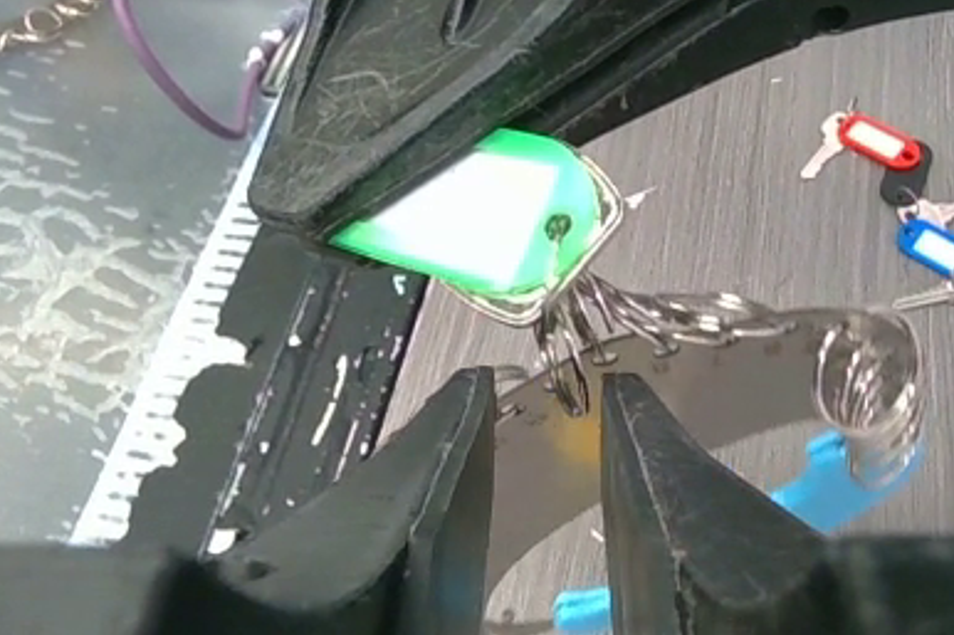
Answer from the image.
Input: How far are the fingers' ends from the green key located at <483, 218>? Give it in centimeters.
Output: 3.5 cm
